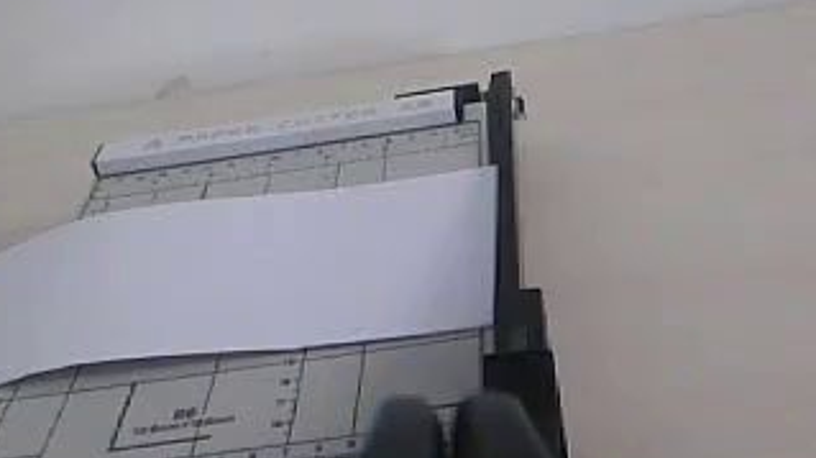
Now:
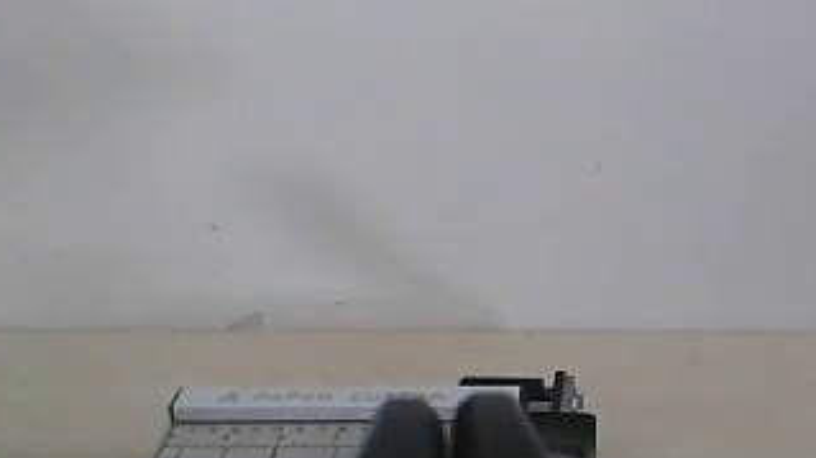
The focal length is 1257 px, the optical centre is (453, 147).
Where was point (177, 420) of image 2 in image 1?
[102, 175]
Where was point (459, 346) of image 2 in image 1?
[393, 75]
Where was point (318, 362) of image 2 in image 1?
[250, 110]
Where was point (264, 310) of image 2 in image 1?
[188, 69]
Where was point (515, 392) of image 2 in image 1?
[445, 95]
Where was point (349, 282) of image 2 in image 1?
[270, 26]
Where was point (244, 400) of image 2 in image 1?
[167, 145]
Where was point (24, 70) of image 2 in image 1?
out of view
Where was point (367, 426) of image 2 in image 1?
[297, 151]
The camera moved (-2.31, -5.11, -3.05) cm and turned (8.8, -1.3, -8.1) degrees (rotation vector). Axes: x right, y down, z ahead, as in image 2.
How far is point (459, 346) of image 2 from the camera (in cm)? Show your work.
In image 1: (393, 75)
Lens distortion: small
With the camera's turn undone = (393, 75) rotated by (-8.8, 1.3, 8.1) degrees = (418, 262)
Parallax in y = 262 - 346 = -84 px
Pixels from centre = 262 - 147 = 115 px
Depth = (focal length * move down - pixels from centre * move ahead) / parallax = (1257 * (-5.11) - 115 * (-3.05)) / (-84) = (-6423.27 - (-350.75)) / (-84) = -6072.52 / (-84) = 72.3 cm
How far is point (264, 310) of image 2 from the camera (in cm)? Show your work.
In image 1: (188, 69)
Lens distortion: small
With the camera's turn undone = (188, 69) rotated by (-8.8, 1.3, 8.1) degrees = (218, 227)
Parallax in y = 227 - 310 = -83 px
Pixels from centre = 227 - 147 = 80 px
Depth = (focal length * move down - pixels from centre * move ahead) / parallax = (1257 * (-5.11) - 80 * (-3.05)) / (-83) = (-6423.27 - (-244)) / (-83) = -6179.27 / (-83) = 74.4 cm
